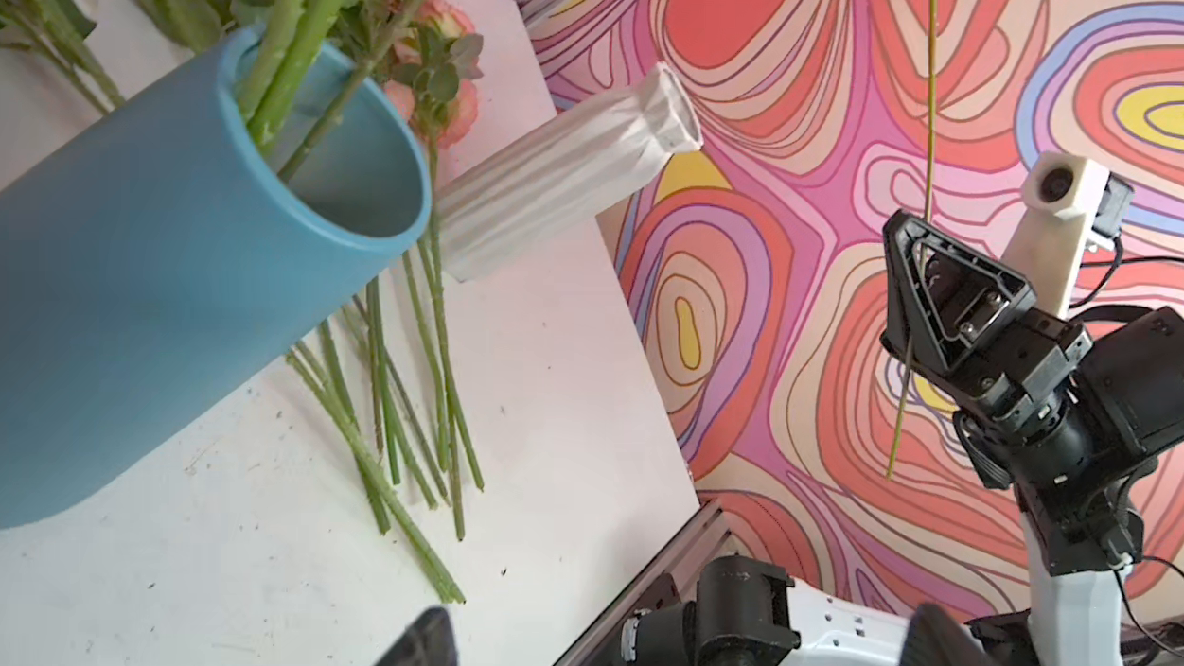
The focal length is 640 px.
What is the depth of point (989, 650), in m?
0.552
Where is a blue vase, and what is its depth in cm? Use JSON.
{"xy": [148, 267], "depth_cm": 17.0}
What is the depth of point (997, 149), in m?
0.741
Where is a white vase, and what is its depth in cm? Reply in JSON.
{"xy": [602, 148], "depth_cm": 47.6}
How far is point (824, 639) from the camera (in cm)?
52.1
